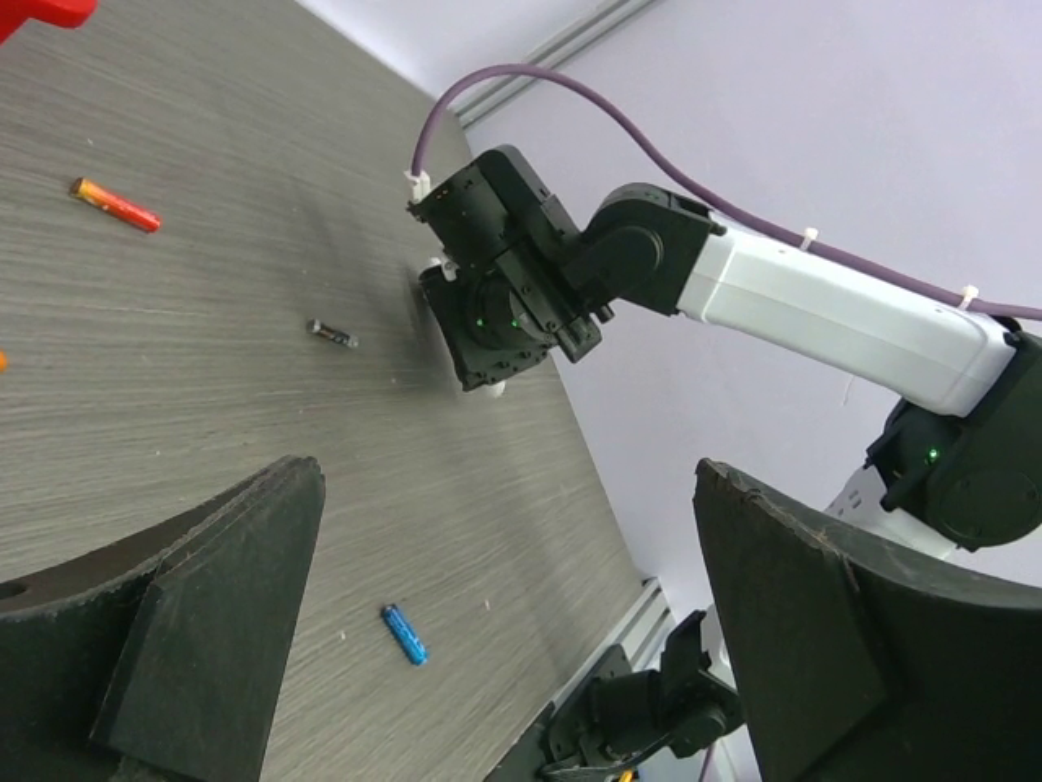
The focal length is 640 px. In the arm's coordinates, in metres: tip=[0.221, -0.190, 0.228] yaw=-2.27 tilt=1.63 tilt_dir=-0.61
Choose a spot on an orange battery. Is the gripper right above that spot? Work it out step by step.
Orange battery: pixel (88, 191)
Where the gripper would land: (24, 683)
Error right in the picture ~ -0.093 m (measured parallel to the ground, though from here the point appears right of the landing spot)
Error up in the picture ~ 0.217 m
Picture right, in the arm's axes = (cos(yaw), sin(yaw)) = (cos(-2.27), sin(-2.27)) = (-0.644, -0.765)
Picture up, in the arm's axes = (-sin(yaw), cos(yaw)) = (0.765, -0.644)
Move = error right * picture right + error up * picture up = -0.093 * (-0.644, -0.765) + 0.217 * (0.765, -0.644) = (0.226, -0.069) m
Goal = tip + move = (0.221, -0.190) + (0.226, -0.069) = (0.447, -0.259) m
Distance to move = sqrt(0.226**2 + (-0.069)**2) = 0.236 m
Lined up (within 0.02 m)? 0.236 >= 0.02, so no
